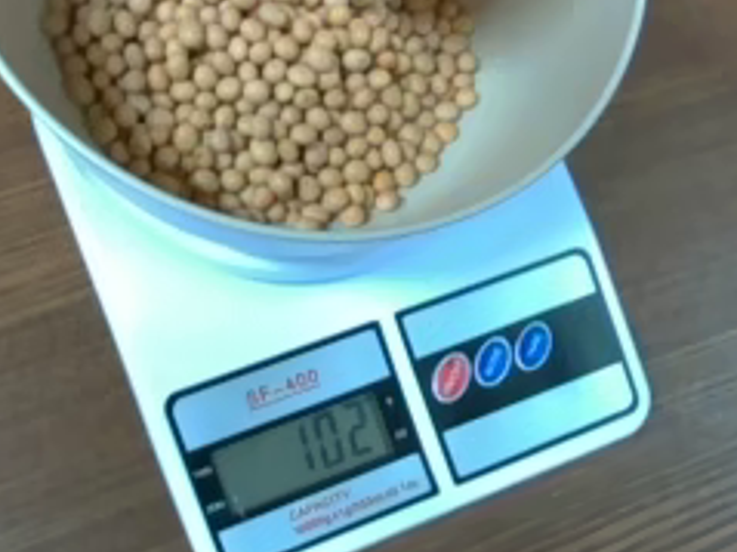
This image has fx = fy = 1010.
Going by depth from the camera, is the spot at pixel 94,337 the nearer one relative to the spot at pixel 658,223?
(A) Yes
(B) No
(A) Yes

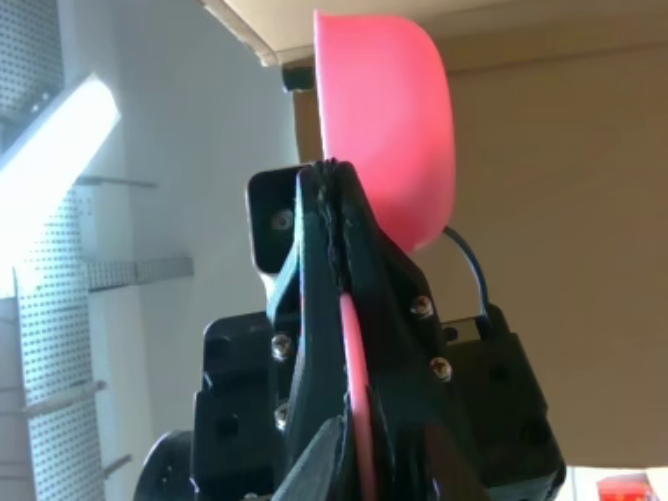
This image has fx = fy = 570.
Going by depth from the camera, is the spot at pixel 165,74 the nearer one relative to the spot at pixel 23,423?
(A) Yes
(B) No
(B) No

